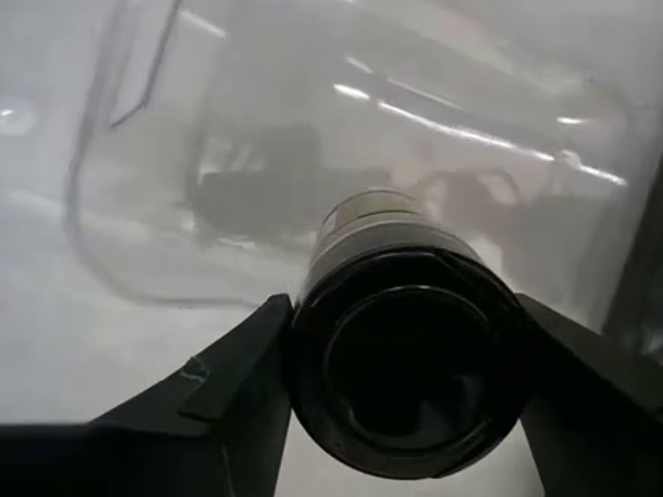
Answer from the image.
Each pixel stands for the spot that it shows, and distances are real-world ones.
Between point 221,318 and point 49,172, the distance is 11.3 cm.
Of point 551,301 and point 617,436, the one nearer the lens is point 617,436.
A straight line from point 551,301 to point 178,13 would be 25.8 cm long.
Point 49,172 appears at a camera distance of 25.5 cm.
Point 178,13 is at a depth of 24.6 cm.
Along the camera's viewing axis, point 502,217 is 28.0 cm out.
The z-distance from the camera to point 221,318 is 27.7 cm.
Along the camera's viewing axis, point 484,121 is 26.8 cm out.
